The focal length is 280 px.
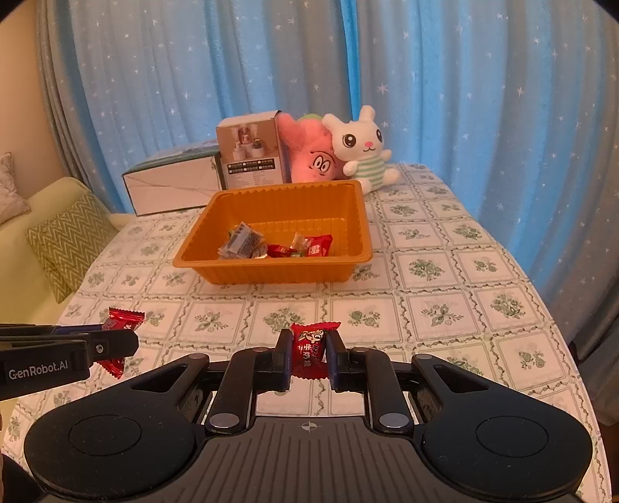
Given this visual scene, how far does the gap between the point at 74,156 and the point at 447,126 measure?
1700 millimetres

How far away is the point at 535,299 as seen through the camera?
1.057 ft

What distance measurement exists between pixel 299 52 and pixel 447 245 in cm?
65.7

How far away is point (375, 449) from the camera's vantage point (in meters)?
0.048

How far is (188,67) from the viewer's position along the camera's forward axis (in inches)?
29.16

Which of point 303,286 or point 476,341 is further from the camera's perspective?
point 303,286

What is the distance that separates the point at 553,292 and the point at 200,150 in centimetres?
136.2

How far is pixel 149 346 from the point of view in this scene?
1.123ft

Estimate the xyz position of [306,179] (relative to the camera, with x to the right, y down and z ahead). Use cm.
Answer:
(-0.4, -18.5, 59.0)

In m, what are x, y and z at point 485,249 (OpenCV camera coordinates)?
(0.297, -0.030, 0.422)

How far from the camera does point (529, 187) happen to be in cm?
66.2

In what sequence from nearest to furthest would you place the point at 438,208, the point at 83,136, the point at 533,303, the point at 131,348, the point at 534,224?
the point at 131,348 < the point at 533,303 < the point at 438,208 < the point at 534,224 < the point at 83,136

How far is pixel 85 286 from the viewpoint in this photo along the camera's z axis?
1.499 feet

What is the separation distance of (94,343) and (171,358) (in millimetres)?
226

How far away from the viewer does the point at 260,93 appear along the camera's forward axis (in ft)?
2.551

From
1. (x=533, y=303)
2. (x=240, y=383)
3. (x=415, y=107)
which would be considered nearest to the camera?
(x=240, y=383)

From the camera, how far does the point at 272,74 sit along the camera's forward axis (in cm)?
73.1

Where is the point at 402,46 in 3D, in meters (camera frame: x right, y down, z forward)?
(0.238, -0.559, 0.546)

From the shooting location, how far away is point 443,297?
35.9 cm

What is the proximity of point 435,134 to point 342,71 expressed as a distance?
1.060 feet

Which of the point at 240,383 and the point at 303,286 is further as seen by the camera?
the point at 303,286

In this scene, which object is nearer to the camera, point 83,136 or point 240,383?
point 240,383

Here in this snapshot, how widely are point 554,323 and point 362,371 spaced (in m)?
0.374
